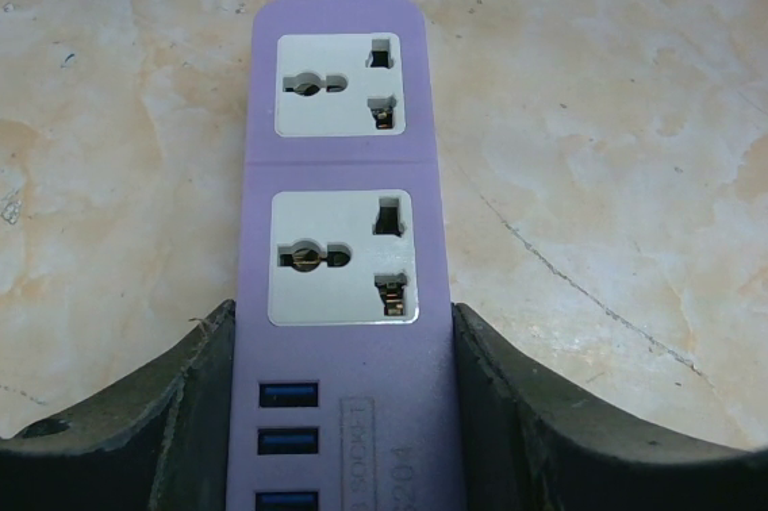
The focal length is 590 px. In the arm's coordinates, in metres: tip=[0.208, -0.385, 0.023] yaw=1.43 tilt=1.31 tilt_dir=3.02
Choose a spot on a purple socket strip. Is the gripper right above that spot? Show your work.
Purple socket strip: at (383, 467)
Where the gripper would land: (347, 319)
Error right in the picture ≈ 0.008 m
Error up in the picture ≈ -0.036 m
Picture right, in the arm's axes = (cos(yaw), sin(yaw)) = (cos(1.43), sin(1.43)) = (0.140, 0.990)
Picture up, in the arm's axes = (-sin(yaw), cos(yaw)) = (-0.990, 0.140)
Move = error right × picture right + error up × picture up = 0.008 × (0.140, 0.990) + (-0.036) × (-0.990, 0.140) = (0.037, 0.003) m
Target = tip + move = (0.208, -0.385) + (0.037, 0.003) = (0.245, -0.382) m
Length of the move = √(0.037² + 0.003²) = 0.037 m
Lined up (within 0.02 m)? 0.037 ≥ 0.02, so no
